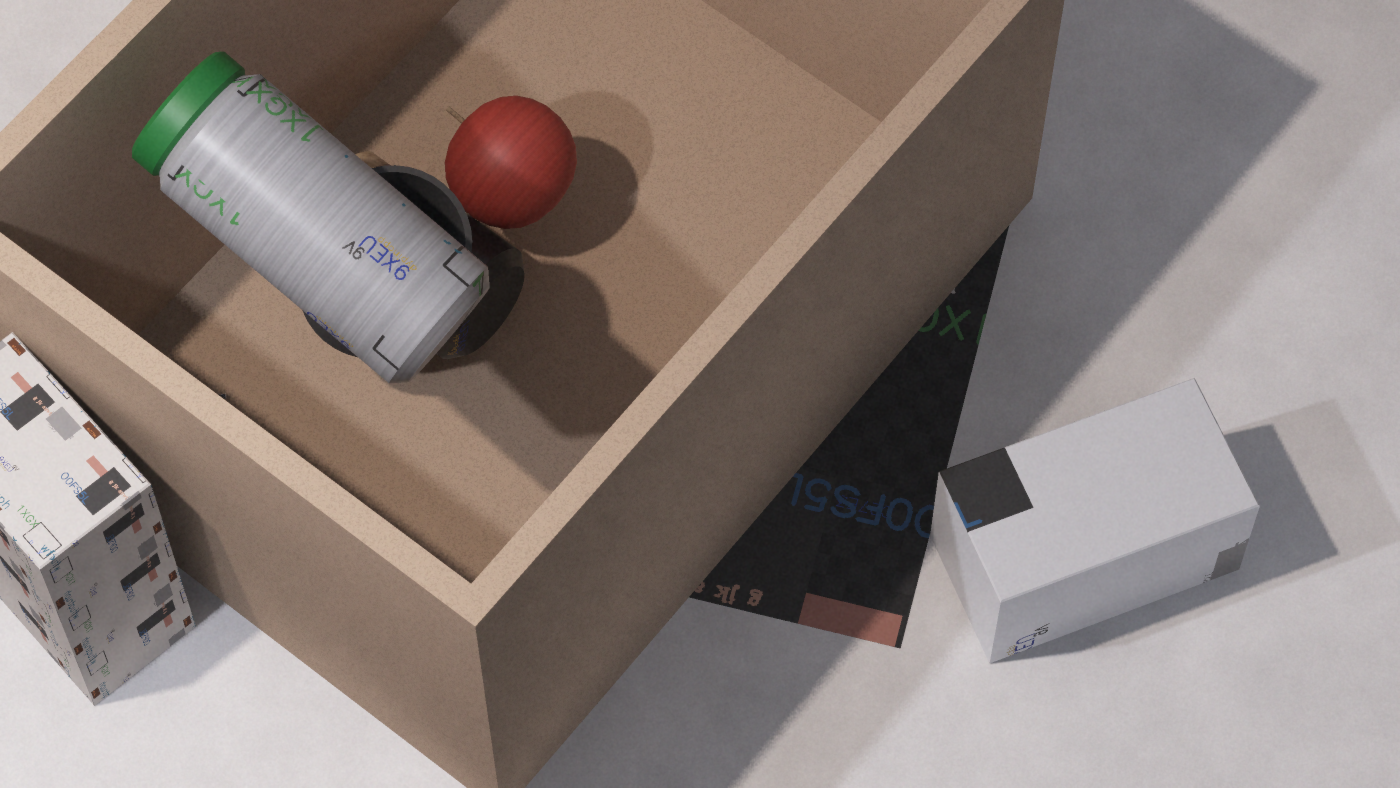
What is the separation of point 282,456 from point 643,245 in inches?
13.17

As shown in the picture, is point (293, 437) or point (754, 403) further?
point (293, 437)

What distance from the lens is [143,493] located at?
1.588m

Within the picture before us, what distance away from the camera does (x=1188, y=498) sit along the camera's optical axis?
1676 millimetres

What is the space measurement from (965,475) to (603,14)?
1.097 feet

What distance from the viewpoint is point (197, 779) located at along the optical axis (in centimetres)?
169.6

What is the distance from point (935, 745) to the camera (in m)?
1.702

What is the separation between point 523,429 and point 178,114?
27.0 cm

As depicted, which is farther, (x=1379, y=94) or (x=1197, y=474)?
(x=1379, y=94)

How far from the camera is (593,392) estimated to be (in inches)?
69.93

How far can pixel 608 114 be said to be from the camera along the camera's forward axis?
6.043 ft

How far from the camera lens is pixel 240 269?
180.5cm

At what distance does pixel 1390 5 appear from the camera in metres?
1.872

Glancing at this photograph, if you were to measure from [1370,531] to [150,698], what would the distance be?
564 mm

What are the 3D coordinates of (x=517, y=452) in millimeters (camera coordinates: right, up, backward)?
(-85, -27, -1763)

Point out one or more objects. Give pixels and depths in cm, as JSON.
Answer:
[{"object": "jar", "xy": [311, 217], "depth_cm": 157.5}]

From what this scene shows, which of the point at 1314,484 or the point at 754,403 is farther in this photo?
the point at 1314,484

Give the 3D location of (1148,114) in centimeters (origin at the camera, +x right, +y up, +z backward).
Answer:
(21.9, 13.6, -184.5)
